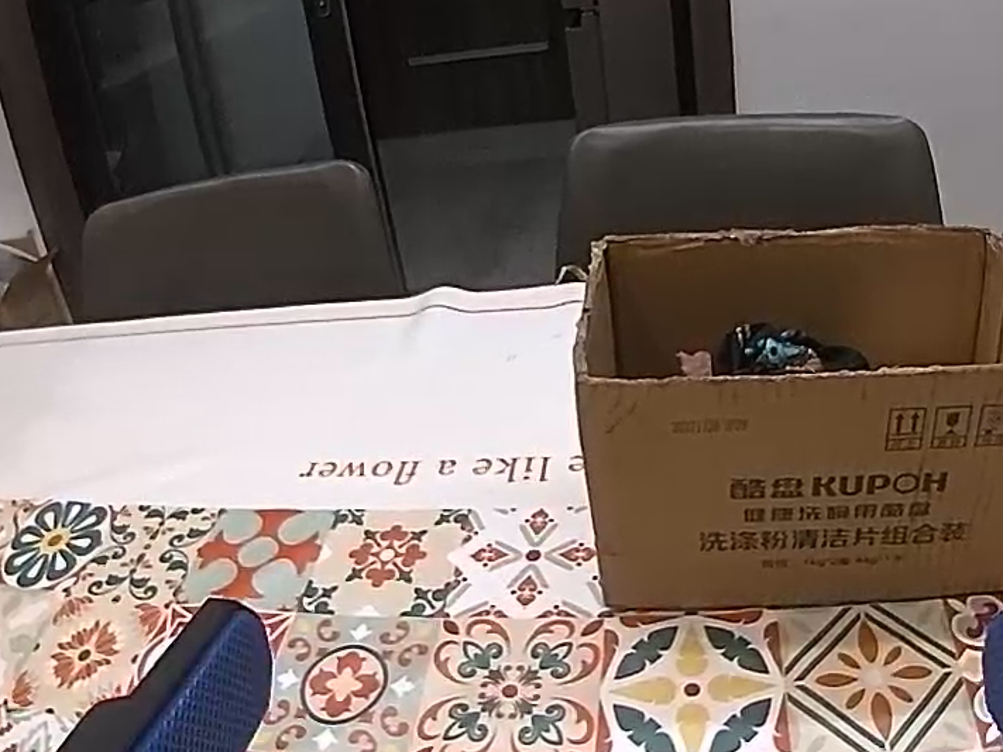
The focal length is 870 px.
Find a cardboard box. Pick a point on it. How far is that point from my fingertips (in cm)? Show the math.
Where the fingertips would meet: at (624, 586), depth ≈ 13.1 cm
Cardboard box: at (906, 480), depth ≈ 38.6 cm
Forward = object depth − fingertip depth = 38.6 − 13.1 = 25.5 cm
Right of the fingertips ≈ 13.0 cm
Down from the fingertips ≈ 2.1 cm
Straight-line distance = √(forward² + right² + down²) = √(25.5² + 13.0² + 2.1²) = 28.7 cm
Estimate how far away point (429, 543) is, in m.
0.512
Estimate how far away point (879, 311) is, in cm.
50.1
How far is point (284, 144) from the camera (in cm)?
169.6
